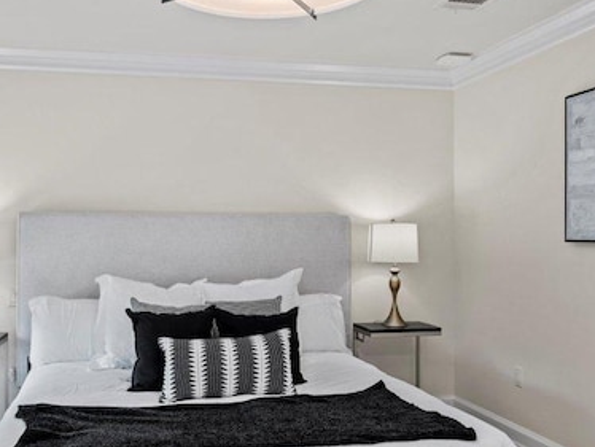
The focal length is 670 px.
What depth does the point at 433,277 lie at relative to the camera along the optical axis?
5.12 m

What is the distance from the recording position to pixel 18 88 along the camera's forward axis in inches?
173

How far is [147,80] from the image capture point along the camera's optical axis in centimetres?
460

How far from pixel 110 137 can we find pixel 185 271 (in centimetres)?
104

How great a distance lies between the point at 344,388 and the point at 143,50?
2499 millimetres

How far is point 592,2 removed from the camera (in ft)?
11.9

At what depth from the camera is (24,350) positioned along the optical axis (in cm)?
420

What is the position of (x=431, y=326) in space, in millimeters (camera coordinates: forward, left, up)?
(4746, -931, -723)

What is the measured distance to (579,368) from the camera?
3809 mm

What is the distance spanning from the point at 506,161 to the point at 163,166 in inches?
90.2

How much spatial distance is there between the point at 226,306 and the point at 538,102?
2245 millimetres

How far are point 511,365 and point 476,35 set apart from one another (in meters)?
2.09

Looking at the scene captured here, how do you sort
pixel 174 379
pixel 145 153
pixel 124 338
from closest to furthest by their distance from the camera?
pixel 174 379 → pixel 124 338 → pixel 145 153

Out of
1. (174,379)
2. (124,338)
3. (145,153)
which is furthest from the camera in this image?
(145,153)

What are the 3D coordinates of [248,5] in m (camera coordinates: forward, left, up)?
(2.14, 0.16, 0.69)

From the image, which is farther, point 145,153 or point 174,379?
point 145,153

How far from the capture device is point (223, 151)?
4.74 m

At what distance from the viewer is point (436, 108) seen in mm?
5164

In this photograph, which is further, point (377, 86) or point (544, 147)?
point (377, 86)

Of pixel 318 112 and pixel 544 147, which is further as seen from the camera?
pixel 318 112

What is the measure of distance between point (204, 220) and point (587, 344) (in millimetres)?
2450

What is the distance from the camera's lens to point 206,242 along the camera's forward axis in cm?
455

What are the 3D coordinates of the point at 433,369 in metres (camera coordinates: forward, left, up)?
(5.11, -1.02, -1.10)
